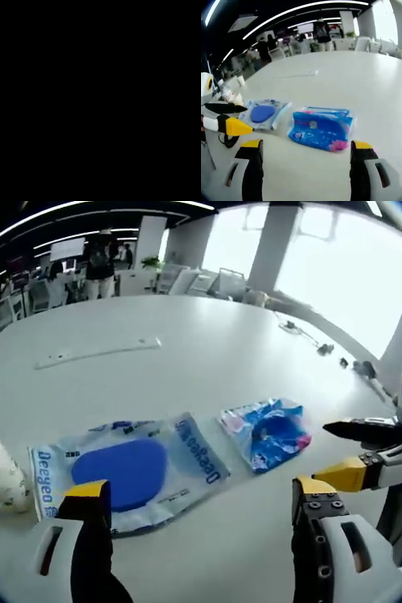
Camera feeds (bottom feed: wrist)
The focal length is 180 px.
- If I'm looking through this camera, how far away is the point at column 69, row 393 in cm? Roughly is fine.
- Around 23 centimetres.
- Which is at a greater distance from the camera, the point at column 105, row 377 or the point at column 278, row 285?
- The point at column 278, row 285.
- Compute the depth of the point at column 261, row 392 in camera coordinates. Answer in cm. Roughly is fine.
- Around 33 centimetres.
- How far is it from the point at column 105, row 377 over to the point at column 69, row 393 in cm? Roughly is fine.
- Around 7 centimetres.
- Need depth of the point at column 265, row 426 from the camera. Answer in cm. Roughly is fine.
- Around 24 centimetres.
